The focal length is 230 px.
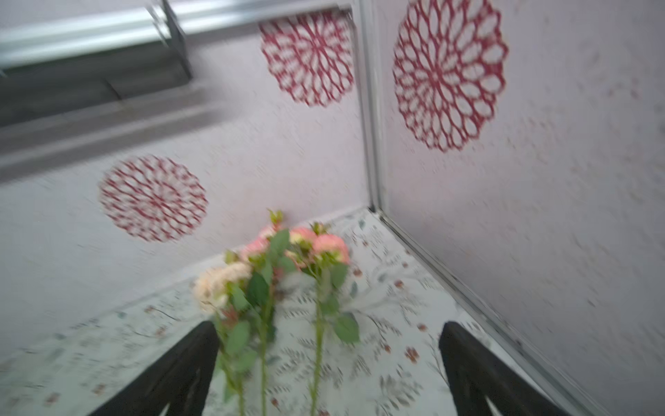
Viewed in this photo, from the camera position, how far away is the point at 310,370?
1.031 feet

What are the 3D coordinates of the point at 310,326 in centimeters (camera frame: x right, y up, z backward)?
(-3.1, -18.0, -36.7)

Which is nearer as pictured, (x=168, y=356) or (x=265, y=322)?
(x=168, y=356)

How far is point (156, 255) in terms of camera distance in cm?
50.2

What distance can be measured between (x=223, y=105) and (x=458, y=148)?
1.355ft

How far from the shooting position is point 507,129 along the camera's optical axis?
0.27 metres

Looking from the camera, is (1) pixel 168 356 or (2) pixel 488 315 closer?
(1) pixel 168 356

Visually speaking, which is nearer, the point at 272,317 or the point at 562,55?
the point at 562,55

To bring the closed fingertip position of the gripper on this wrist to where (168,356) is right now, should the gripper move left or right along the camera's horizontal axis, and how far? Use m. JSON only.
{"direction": "left", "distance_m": 0.052}

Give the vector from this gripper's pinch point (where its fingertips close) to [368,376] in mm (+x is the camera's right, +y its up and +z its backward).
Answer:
(48, -154, -199)

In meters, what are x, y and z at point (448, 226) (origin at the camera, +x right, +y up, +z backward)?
(0.210, -0.038, -0.414)

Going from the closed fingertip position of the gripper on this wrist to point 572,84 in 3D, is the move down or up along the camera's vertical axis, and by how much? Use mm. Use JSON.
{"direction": "up", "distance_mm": 149}

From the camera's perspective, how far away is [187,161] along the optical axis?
1.485 feet

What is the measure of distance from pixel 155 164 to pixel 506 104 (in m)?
0.56

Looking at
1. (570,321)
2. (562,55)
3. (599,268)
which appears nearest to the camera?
(562,55)

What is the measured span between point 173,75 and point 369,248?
42.2 cm

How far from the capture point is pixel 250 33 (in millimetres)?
406

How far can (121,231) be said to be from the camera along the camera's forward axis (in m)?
0.46

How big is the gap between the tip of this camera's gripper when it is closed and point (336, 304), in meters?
0.31

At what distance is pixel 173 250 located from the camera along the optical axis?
1.676 ft

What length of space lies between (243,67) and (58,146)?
32.4 cm

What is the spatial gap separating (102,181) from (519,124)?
2.108 feet

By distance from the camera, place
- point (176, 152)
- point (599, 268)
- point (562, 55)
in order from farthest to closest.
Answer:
point (176, 152) → point (599, 268) → point (562, 55)

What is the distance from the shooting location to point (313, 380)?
0.998ft

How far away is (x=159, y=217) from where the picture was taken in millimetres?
476

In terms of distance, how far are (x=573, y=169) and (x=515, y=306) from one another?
7.91 inches

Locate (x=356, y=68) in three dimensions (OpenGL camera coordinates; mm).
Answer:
(55, 271, -498)
